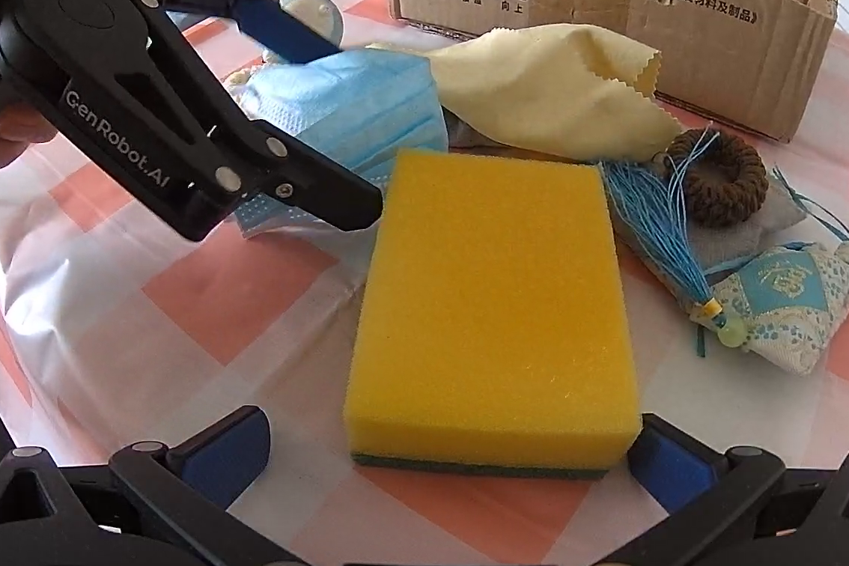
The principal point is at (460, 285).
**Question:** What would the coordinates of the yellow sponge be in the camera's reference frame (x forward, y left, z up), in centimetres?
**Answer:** 13.5, -1.0, -1.6

